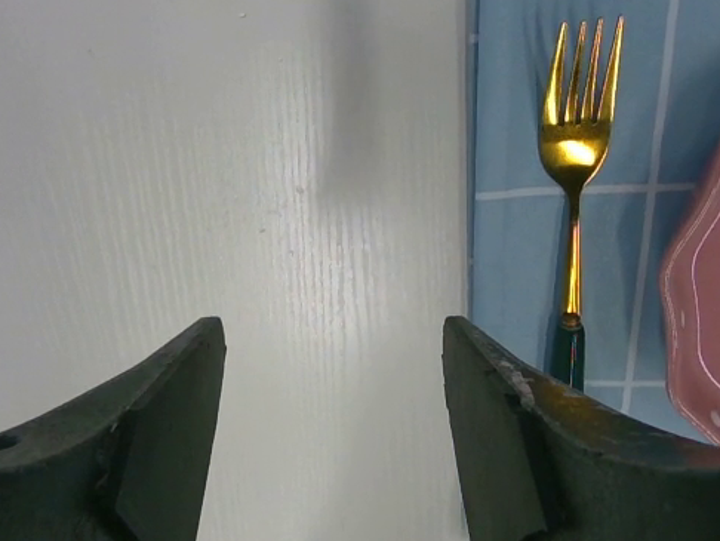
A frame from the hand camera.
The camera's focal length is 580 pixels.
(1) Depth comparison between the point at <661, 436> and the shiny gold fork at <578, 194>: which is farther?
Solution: the shiny gold fork at <578, 194>
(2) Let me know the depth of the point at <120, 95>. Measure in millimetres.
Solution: 221 mm
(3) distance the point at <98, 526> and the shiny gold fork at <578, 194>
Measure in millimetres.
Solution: 192 mm
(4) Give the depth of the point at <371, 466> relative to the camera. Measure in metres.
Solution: 0.276 m
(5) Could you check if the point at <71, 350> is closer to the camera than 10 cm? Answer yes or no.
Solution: no
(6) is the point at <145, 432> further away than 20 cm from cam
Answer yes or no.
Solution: no
